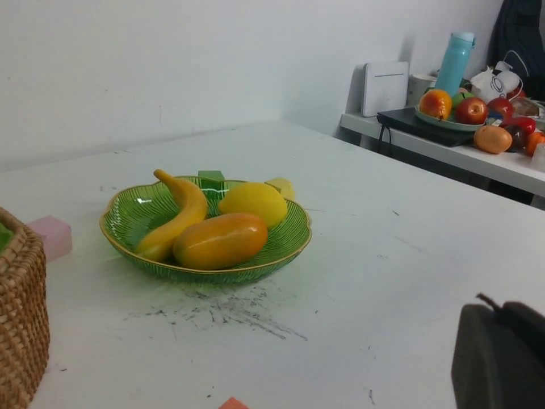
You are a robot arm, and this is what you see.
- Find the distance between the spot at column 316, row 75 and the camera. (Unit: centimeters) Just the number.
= 132.9
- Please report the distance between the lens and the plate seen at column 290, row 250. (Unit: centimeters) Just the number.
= 59.9
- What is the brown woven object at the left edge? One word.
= Basket
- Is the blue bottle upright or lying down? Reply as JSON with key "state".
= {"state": "upright"}
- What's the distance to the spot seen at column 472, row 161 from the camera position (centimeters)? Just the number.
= 123.3
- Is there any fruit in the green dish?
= Yes, there is fruit in the green dish.
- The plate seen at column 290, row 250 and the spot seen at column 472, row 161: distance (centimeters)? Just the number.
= 80.2
